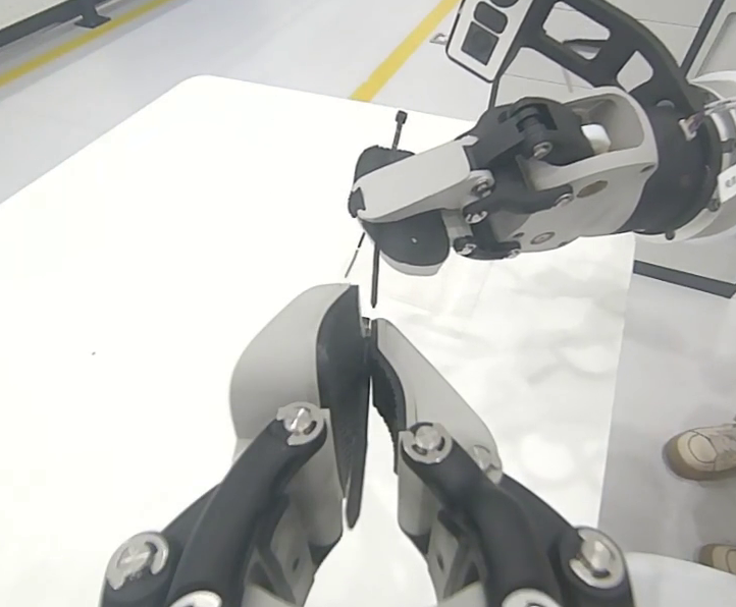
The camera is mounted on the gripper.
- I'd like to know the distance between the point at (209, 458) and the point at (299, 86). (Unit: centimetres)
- 167.9 cm
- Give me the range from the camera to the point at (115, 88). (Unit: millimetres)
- 1702 mm
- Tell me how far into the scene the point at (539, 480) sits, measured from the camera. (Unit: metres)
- 0.269 m
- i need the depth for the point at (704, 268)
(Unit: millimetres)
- 1110 mm
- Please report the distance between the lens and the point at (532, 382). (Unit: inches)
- 12.2 in
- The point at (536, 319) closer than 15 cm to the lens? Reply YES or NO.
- NO
